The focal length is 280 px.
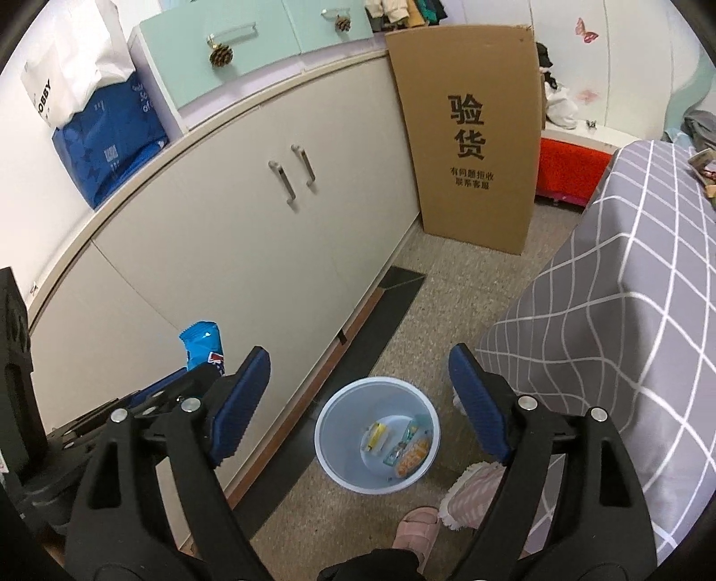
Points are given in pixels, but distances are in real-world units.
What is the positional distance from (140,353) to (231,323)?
20.5 cm

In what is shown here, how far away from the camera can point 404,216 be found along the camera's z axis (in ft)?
3.361

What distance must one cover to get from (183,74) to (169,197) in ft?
0.898

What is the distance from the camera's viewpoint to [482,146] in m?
0.732

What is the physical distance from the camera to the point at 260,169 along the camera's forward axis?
478 mm

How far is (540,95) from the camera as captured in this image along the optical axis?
20.58 inches

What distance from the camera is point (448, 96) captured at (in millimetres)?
660

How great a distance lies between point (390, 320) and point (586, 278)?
0.813 m

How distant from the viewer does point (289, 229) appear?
0.586 metres

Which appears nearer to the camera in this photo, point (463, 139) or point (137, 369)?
point (137, 369)

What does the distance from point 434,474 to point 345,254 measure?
666mm

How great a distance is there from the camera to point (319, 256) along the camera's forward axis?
2.272 feet

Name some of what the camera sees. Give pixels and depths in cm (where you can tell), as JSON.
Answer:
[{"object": "cream cabinets", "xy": [268, 214], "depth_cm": 52.6}, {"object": "small yellow packet", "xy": [377, 436], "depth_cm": 64.2}, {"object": "bin", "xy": [333, 439], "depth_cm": 53.6}, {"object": "pink slipper", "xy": [413, 529]}, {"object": "cardboard box", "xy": [470, 133], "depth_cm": 71.9}, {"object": "orange-and-white wrapper", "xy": [412, 456], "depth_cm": 57.7}]

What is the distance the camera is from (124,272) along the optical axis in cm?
30.8

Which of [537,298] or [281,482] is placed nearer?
[537,298]

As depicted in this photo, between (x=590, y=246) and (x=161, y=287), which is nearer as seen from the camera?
(x=590, y=246)

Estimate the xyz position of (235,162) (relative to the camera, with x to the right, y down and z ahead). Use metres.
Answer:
(-0.222, -0.202, 0.427)

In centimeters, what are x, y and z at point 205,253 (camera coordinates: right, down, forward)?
(-27.2, -4.0, 43.2)
